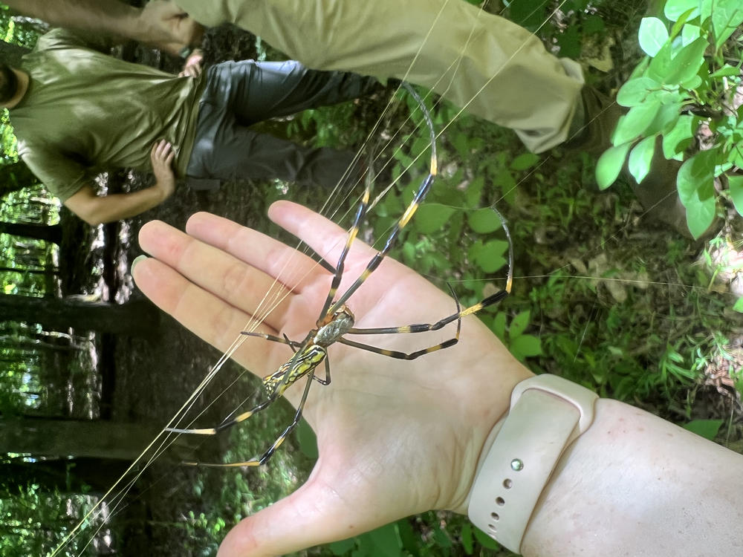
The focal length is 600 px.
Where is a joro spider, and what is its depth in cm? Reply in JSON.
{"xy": [344, 321], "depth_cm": 18.2}
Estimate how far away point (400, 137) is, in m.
0.178
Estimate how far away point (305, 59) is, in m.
0.164
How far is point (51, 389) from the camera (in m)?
0.169
